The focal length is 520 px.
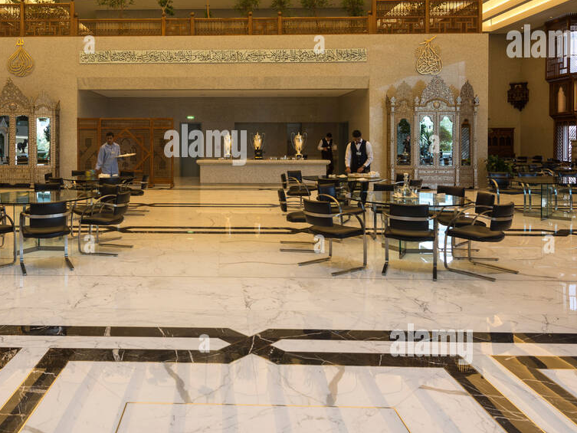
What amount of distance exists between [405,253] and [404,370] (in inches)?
133

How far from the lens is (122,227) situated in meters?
7.42

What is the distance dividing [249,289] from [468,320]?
1.68 metres

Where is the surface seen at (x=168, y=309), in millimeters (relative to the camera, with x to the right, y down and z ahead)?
(-896, 690, 3827)

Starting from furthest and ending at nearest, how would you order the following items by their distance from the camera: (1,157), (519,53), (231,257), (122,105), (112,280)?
(519,53), (122,105), (1,157), (231,257), (112,280)

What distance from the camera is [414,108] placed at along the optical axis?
43.9 ft

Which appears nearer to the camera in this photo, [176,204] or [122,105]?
[176,204]

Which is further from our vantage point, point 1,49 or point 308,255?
point 1,49

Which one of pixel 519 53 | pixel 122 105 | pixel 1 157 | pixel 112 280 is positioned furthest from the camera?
pixel 519 53

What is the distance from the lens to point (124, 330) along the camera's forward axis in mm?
3340

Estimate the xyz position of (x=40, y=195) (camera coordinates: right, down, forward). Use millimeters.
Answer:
(-2731, -220, 5411)

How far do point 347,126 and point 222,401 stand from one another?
14.9 meters

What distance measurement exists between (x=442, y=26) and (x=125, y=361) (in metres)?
13.0

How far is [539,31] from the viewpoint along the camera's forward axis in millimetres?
20139

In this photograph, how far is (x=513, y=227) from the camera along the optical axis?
8.45 metres

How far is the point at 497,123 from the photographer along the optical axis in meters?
21.5

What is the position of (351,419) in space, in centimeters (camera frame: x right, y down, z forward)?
(26, 88, 241)

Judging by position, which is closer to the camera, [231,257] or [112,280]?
[112,280]

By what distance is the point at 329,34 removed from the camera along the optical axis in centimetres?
1335

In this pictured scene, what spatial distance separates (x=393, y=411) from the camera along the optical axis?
8.25 feet

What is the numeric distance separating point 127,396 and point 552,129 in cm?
2013

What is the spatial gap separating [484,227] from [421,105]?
8.44 meters

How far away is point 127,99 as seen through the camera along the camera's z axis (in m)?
17.2
